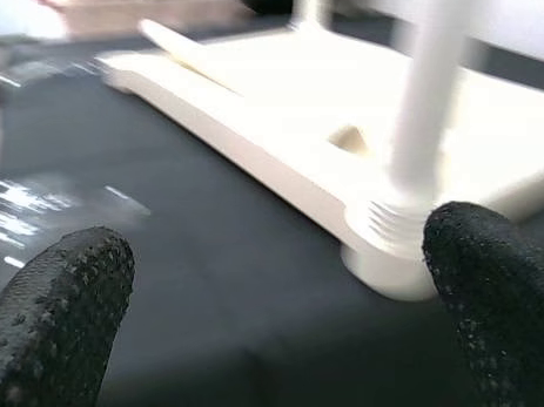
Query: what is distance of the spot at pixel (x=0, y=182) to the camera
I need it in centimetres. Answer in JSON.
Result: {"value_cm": 40.4}
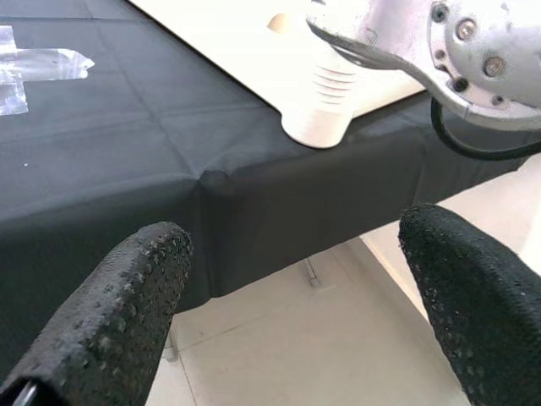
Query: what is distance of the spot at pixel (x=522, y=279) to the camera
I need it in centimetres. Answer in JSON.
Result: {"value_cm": 6.4}
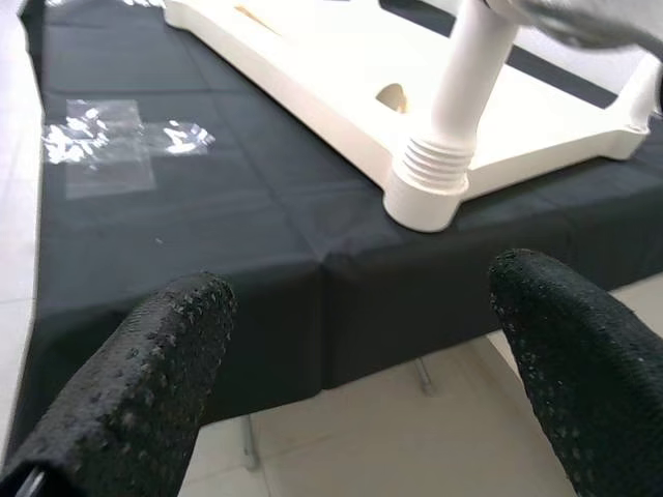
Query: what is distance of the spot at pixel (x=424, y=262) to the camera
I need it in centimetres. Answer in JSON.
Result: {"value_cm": 26.5}
